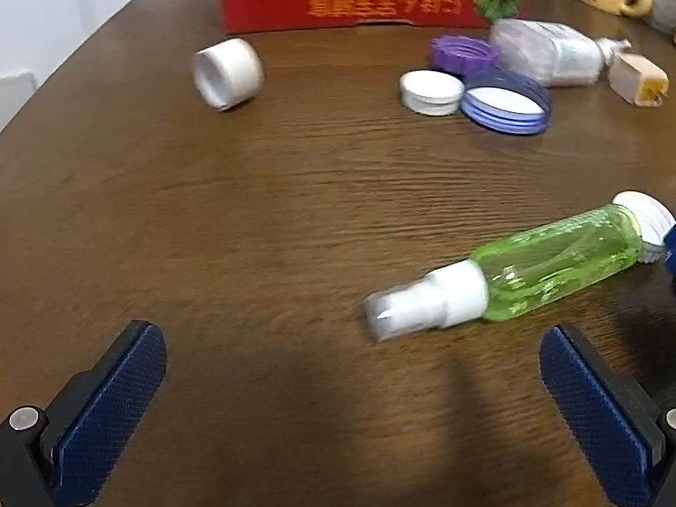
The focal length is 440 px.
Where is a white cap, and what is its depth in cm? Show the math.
Location: (452, 295)
Edges: (368, 323), (486, 284)
Size in the image = sqrt((486 - 368)^2 + (323 - 284)^2) = 124 px
Physical size: about 4.5 cm
Distance from the camera = focal length * physical size / size in the image = 440 * 4.5 / 124 = 16.0 cm
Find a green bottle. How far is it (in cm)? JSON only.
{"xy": [520, 272], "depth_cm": 15.5}
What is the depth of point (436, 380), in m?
0.15
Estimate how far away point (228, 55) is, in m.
0.27
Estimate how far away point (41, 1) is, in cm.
63.9
